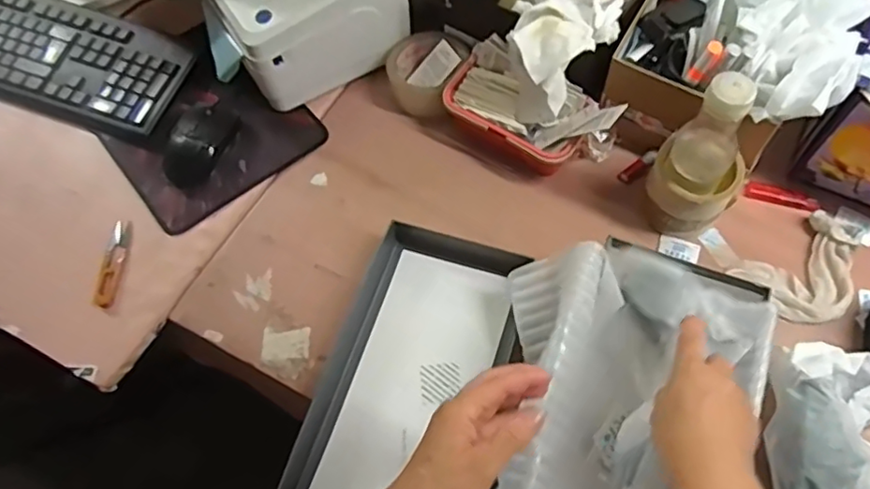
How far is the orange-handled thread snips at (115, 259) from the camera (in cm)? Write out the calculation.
Endpoints: (126, 221), (101, 309)
Real size ≈ 10.0 cm
Size in pixels = √((126 − 101)² + (309 − 221)²) = 91 px
Focal length ≈ 600 px
Distance = focal length × real size ÷ size in pixels = 600 × 10.0 ÷ 91 = 65.9 cm
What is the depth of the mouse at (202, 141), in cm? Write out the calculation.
Endpoints: (222, 106), (171, 183)
Real size ≈ 10.7 cm
Size in pixels = √((222 − 171)² + (183 − 106)²) = 92 px
Distance = focal length × real size ÷ size in pixels = 600 × 10.7 ÷ 92 = 69.8 cm
